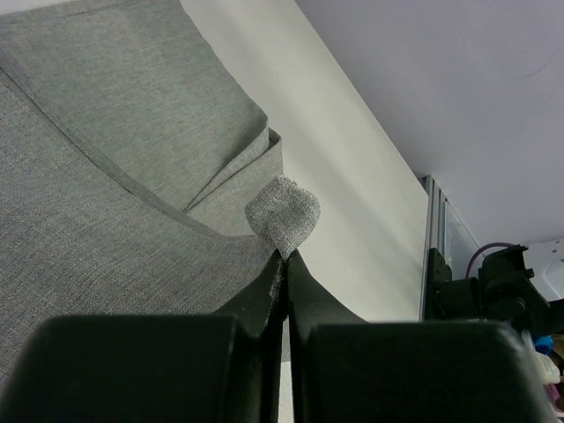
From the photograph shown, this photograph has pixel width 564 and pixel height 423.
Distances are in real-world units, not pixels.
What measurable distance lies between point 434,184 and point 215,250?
626mm

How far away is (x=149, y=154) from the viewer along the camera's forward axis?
267 millimetres

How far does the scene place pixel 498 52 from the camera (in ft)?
1.848

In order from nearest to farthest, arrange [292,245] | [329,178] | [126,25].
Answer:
1. [292,245]
2. [126,25]
3. [329,178]

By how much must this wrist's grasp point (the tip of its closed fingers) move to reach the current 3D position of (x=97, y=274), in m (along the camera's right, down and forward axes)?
(-0.113, 0.019, 0.058)

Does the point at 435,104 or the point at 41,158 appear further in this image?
the point at 435,104

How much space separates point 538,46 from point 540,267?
1.168 ft

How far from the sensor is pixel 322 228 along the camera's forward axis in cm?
40.1

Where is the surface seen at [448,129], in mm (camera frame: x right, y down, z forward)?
(319, -164, 676)

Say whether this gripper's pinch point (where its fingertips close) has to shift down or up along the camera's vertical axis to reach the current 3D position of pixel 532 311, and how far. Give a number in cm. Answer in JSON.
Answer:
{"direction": "down", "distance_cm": 11.5}

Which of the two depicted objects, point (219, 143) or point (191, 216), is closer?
point (191, 216)

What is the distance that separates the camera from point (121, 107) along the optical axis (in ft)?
0.860

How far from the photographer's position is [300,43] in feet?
1.702

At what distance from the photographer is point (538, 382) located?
0.103ft

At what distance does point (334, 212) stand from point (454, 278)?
1.163ft

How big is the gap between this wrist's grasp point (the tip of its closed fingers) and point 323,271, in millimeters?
237

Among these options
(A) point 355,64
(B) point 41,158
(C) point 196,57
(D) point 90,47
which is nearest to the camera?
(B) point 41,158

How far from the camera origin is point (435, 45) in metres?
0.581

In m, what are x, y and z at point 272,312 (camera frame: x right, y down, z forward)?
(-0.003, 0.024, 0.084)

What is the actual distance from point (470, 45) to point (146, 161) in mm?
565

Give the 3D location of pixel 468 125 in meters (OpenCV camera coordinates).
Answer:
(0.348, -0.168, 0.658)

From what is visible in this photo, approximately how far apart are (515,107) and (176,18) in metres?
0.585

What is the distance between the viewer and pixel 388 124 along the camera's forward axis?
702 millimetres

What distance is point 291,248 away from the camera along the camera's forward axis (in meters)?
0.136

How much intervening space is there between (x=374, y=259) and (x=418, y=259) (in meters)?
0.145

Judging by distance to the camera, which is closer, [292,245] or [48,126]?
[292,245]

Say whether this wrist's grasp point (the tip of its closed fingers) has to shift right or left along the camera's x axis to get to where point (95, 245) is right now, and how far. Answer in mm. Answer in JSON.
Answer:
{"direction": "left", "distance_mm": 117}
